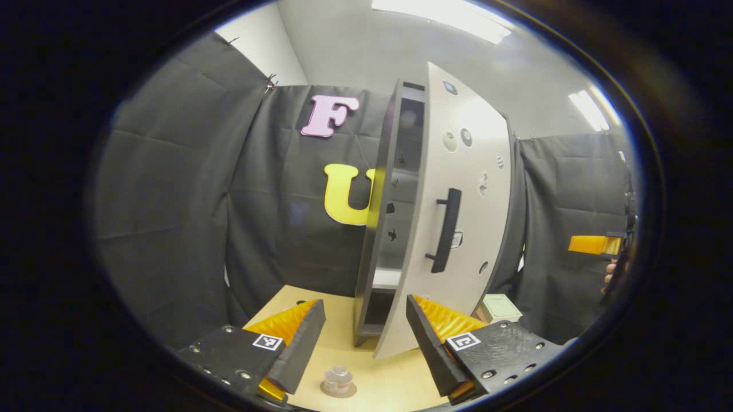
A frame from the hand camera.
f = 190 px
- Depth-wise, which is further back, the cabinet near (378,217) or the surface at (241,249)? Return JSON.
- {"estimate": "surface at (241,249)"}
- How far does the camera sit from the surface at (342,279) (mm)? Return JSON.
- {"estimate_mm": 884}
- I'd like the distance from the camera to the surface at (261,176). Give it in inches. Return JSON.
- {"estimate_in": 32.2}
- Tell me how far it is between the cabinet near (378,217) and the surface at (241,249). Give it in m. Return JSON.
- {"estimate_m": 0.825}
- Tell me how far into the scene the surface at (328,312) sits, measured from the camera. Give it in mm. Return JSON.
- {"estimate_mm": 703}
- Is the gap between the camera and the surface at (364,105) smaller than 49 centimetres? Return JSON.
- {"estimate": false}
